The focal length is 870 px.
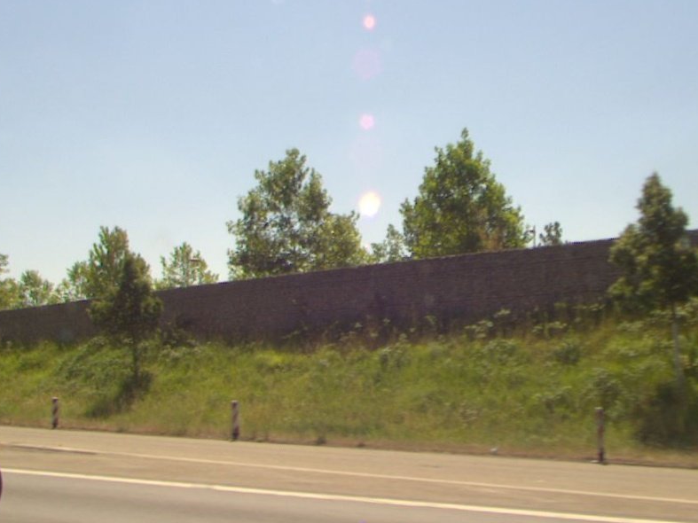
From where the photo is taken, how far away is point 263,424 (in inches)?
1030

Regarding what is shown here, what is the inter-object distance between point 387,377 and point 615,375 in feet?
25.1

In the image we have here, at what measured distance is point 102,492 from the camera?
462 inches

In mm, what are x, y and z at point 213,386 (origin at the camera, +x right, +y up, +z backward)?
(-5134, -4572, -32731)

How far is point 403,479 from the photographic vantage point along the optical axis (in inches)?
530

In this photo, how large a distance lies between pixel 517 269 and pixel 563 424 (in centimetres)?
770

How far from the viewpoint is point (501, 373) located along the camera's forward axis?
25.3 meters

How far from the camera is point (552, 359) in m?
25.2

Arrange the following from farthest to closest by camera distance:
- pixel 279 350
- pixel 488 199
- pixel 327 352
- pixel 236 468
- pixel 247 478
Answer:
pixel 488 199, pixel 279 350, pixel 327 352, pixel 236 468, pixel 247 478

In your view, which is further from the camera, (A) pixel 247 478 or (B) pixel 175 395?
(B) pixel 175 395

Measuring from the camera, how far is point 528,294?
93.2ft

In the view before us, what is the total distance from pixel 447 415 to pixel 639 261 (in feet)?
21.6

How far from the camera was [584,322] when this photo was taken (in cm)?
2604

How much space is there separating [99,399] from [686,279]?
2388cm

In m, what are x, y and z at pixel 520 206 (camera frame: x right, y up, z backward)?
(8.23, 2.46, -42.32)

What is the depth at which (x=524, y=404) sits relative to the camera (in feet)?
77.5

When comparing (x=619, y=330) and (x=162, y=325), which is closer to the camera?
(x=619, y=330)

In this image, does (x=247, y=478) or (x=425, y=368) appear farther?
(x=425, y=368)

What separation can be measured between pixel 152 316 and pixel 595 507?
1119 inches

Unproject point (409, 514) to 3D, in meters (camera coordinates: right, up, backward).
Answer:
(0.70, -2.80, -9.78)

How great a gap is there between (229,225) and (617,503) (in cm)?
3653

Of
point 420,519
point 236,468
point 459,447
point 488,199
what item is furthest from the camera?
point 488,199

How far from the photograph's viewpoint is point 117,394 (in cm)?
3539
